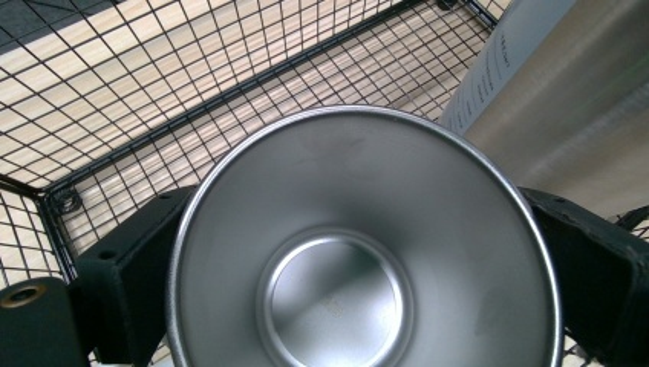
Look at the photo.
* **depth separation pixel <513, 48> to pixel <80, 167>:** 3.9 in.
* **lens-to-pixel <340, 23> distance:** 9.2 in.
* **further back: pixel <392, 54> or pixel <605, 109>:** Pixel <392, 54>.
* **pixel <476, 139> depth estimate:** 5.0 in.
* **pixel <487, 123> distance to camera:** 4.6 in.
